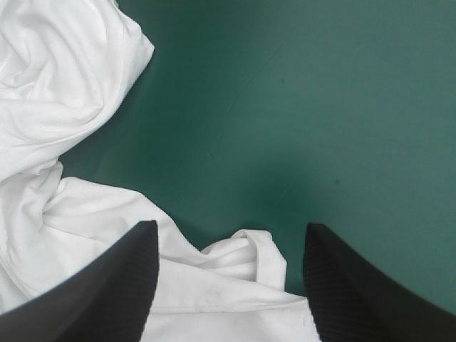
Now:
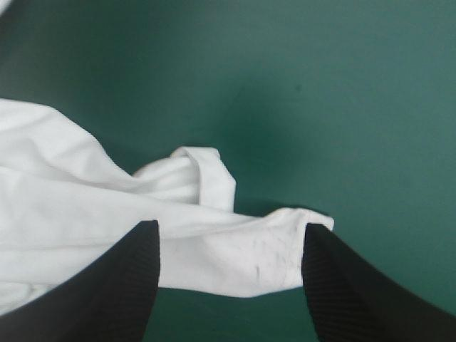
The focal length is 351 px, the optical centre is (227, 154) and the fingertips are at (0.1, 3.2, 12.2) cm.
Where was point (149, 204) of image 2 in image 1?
[216, 278]
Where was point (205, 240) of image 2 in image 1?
[261, 315]
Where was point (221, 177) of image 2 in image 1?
[274, 257]
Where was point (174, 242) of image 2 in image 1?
[234, 315]
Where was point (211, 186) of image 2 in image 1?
[266, 265]
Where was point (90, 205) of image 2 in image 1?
[166, 277]
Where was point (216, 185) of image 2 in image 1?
[270, 265]
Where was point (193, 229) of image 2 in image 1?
[251, 304]
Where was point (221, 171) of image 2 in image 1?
[273, 252]
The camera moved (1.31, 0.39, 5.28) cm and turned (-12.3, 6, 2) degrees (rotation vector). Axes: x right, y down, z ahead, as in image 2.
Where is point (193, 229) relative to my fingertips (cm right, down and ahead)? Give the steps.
Same point in image 1: (251, 304)
Lens distortion: small
With the camera's turn undone = (251, 304) rotated by (12.3, -6, -2) degrees = (217, 221)
Disparity in x = 217 - 193 = 24 px
Pixels from centre = 217 - 227 = -10 px
Depth = (focal length * move right - pixels from centre * move ahead) / disparity = (351 * 1.31 - (-10) * 5.28) / 24 = (459.81 - (-52.8)) / 24 = 512.61 / 24 = 21.4 cm
Right of the camera = (x - centre x) * depth / focal length = (193 - 227) * 21.4 / 351 = -2.1 cm
Down from the camera = (y - centre y) * depth / focal length = (229 - 154) * 21.4 / 351 = 4.6 cm
From the fingertips = (right, down, depth) - fingertips = (-2.1, 4.6, 21.4) - (0.1, 3.2, 12.2) = (-2.2, 1.4, 9.2) cm
Between the fingers? no
